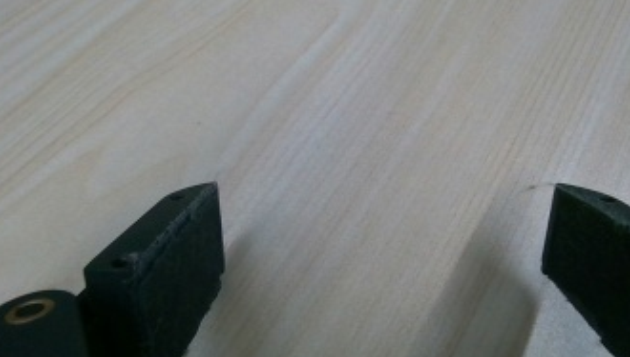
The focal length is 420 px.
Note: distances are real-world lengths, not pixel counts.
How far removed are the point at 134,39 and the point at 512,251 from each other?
0.440 feet

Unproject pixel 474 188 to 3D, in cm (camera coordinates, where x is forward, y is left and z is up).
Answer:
(11.5, -4.5, -0.3)

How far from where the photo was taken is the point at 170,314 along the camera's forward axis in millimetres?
72

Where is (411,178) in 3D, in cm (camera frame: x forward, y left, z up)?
(11.6, -2.8, 0.0)

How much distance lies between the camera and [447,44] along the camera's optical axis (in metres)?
0.137

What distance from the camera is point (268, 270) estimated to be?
0.107m

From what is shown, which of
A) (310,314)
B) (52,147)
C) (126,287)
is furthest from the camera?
(52,147)

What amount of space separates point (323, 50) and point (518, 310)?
0.097 m

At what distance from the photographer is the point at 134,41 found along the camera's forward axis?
0.463ft

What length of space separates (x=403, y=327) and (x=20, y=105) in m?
0.129

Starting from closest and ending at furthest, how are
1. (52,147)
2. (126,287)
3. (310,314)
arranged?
(126,287)
(310,314)
(52,147)

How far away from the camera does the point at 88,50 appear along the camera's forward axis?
0.140 m

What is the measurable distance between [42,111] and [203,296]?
8.7 centimetres

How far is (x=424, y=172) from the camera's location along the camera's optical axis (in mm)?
117

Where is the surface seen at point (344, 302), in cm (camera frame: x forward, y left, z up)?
(10.3, -0.8, -3.1)

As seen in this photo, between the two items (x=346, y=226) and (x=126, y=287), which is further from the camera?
(x=346, y=226)

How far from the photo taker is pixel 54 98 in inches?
5.21

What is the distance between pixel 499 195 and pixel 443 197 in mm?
16

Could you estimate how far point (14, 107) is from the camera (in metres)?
0.132

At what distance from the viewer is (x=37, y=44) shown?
142mm

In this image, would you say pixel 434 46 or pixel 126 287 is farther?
pixel 434 46
